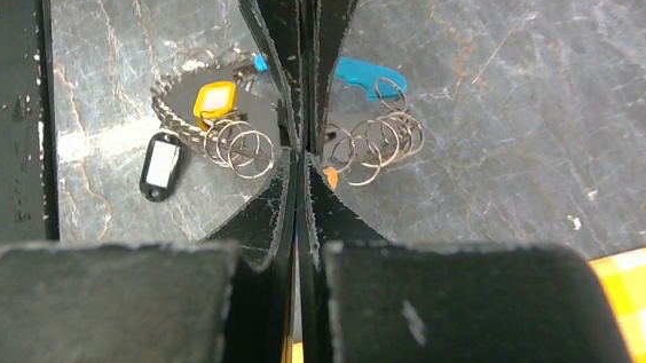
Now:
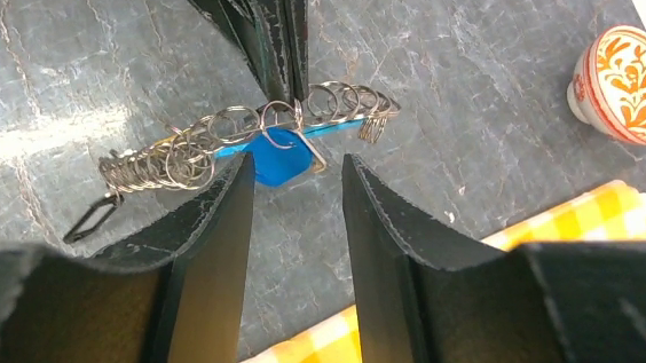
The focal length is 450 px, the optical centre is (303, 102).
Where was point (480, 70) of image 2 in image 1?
[626, 58]
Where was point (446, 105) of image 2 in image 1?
[577, 96]
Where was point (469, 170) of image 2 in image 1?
[603, 172]
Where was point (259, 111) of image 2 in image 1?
moved
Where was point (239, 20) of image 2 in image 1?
moved
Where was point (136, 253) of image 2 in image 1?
on the gripper
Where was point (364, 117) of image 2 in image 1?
moved
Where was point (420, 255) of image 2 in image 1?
on the gripper
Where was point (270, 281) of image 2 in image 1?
hidden
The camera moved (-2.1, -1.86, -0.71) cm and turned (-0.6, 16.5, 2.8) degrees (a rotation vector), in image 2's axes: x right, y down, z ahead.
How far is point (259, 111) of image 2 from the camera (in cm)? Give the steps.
Match in image 1: it moved, so can't triangulate
Depth ~ 17.8 cm
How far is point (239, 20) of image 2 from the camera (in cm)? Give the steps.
Match in image 1: it moved, so can't triangulate
Depth ~ 16.9 cm
